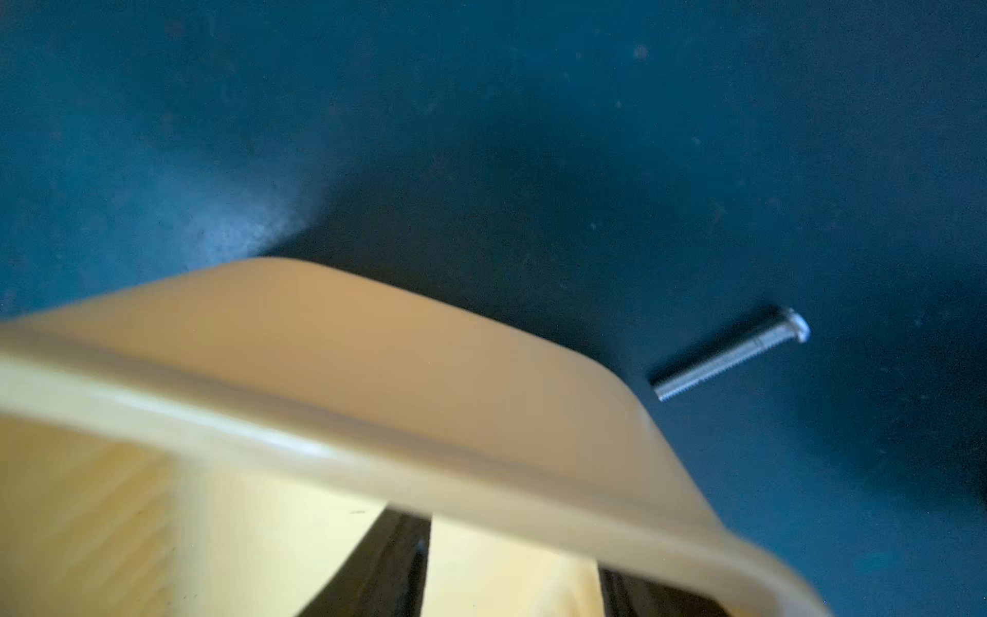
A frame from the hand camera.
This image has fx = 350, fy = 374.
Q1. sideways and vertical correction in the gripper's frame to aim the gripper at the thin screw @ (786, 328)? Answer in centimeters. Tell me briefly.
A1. It's 8.0 centimeters right and 3.8 centimeters up.

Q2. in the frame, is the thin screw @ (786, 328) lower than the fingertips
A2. No.

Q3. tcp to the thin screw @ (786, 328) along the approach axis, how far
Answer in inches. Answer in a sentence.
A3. Only counting the approach direction, the thin screw @ (786, 328) is forward of the fingertip plane by 0.9 inches.

